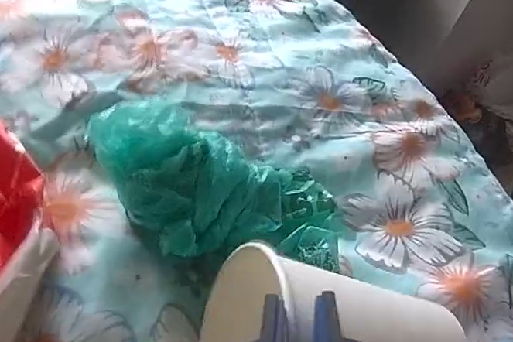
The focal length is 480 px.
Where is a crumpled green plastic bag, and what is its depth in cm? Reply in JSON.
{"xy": [199, 179], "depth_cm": 18.1}
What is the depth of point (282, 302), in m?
0.117
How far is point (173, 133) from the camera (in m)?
0.176
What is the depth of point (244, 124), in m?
0.270
